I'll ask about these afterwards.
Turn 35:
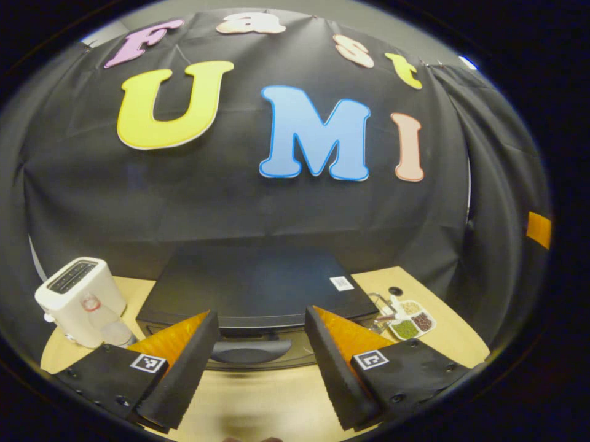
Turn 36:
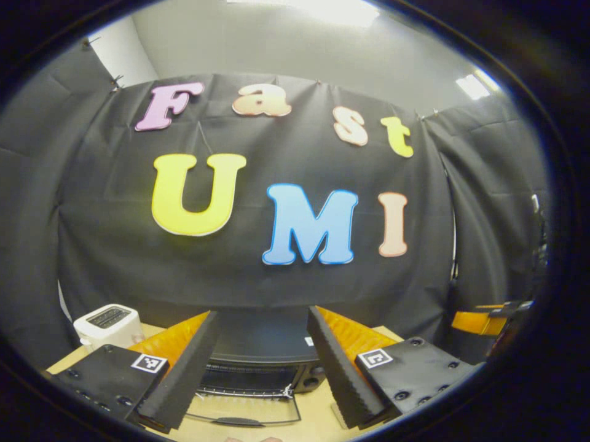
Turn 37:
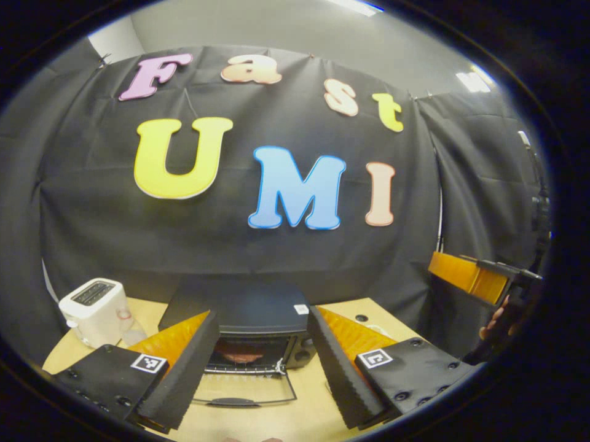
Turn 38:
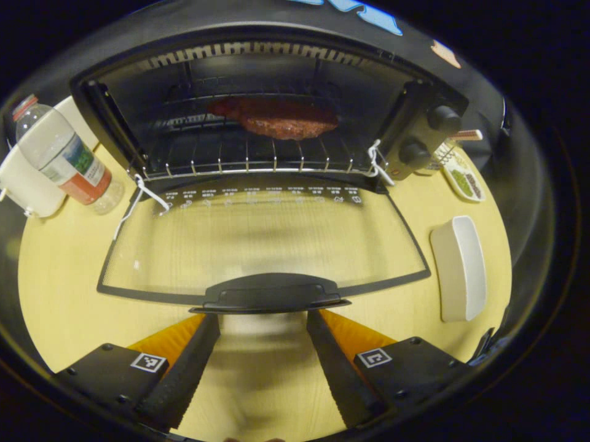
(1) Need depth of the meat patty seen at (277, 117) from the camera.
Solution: It's 175 millimeters away.
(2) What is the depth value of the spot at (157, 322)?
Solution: 130 millimeters.
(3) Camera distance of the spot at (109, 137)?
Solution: It's roughly 102 millimeters from the lens.
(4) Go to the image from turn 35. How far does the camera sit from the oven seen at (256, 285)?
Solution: The camera is 288 millimeters from the oven seen at (256, 285).
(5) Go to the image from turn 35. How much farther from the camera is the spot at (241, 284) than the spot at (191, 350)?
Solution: By about 211 millimeters.
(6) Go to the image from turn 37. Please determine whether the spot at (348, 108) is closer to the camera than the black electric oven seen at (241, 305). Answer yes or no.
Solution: no
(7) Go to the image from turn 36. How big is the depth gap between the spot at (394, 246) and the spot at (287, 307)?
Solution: That's about 142 millimeters.
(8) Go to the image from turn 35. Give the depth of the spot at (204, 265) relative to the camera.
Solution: 331 millimeters or so.
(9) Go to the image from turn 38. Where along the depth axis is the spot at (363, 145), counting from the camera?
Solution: Depth: 192 millimeters.
